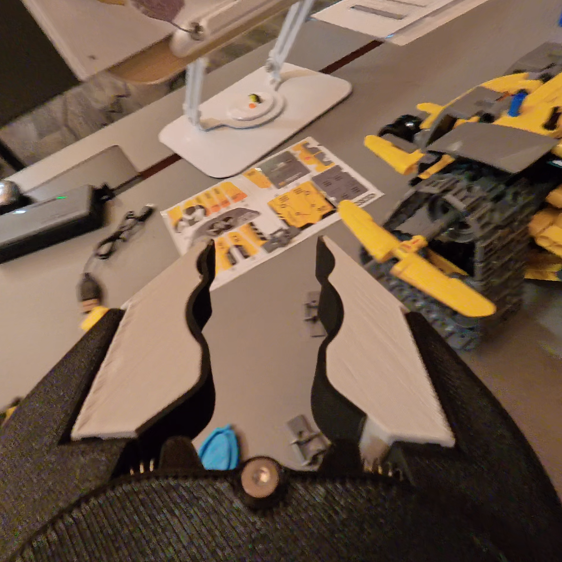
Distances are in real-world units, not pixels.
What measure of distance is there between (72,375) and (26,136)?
292.0 centimetres

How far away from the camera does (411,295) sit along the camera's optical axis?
0.238 metres

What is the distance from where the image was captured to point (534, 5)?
1.454 ft

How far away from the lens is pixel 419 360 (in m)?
0.080

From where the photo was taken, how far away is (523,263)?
174 mm

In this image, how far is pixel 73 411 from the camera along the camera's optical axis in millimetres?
64

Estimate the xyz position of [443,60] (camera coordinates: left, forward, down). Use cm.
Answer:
(-20.4, 41.0, -28.0)

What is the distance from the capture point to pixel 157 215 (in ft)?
1.115

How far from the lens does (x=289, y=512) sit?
0.049m

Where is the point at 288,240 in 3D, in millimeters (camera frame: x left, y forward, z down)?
(-6, 288, -37)

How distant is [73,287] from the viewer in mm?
302

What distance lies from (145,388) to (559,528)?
77 mm

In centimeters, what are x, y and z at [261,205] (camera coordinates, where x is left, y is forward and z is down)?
(2.1, 32.3, -7.8)

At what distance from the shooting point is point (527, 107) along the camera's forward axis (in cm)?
14.9

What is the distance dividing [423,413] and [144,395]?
0.195 ft

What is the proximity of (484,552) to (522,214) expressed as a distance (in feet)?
0.506
